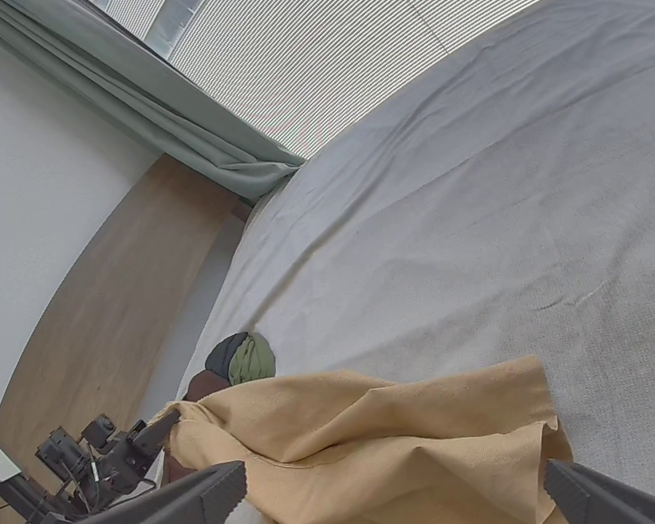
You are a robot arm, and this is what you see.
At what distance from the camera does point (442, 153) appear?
Maybe 540 millimeters.

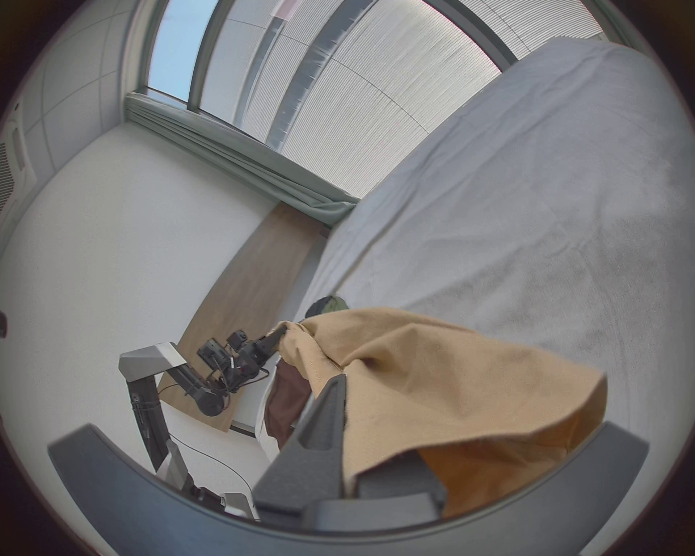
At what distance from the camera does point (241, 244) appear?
Maybe 1107 millimeters.

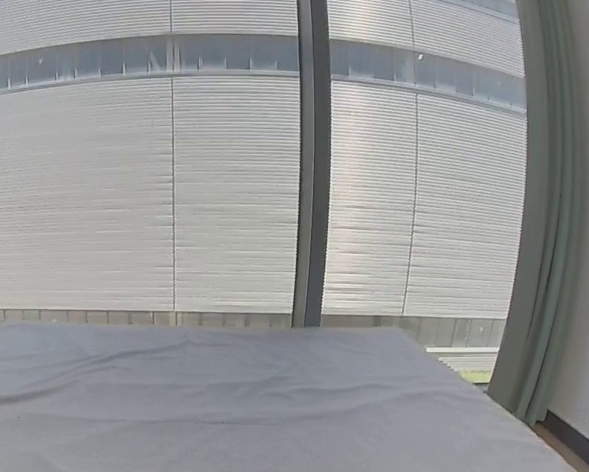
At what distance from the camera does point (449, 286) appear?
Maybe 1642 millimeters.

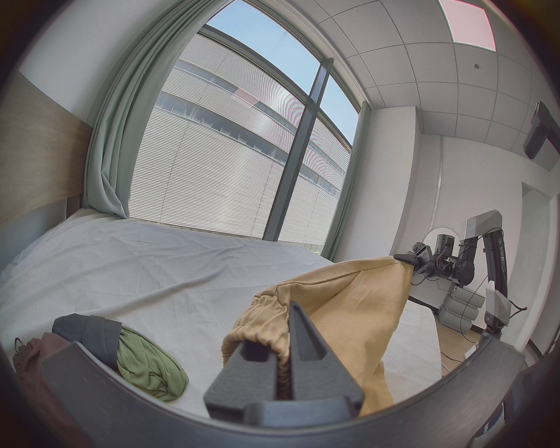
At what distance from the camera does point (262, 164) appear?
Maybe 1365 millimeters.

